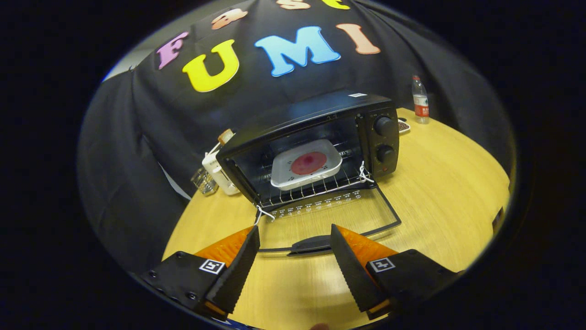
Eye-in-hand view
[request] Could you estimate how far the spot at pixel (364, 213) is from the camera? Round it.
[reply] roughly 9 inches
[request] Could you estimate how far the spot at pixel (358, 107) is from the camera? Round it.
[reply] roughly 8 inches
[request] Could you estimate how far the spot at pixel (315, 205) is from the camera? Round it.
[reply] roughly 11 inches
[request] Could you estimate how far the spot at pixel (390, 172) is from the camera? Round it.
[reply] roughly 11 inches
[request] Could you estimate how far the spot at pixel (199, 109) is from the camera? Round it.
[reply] roughly 21 inches
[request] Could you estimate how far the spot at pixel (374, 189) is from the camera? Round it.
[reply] roughly 11 inches
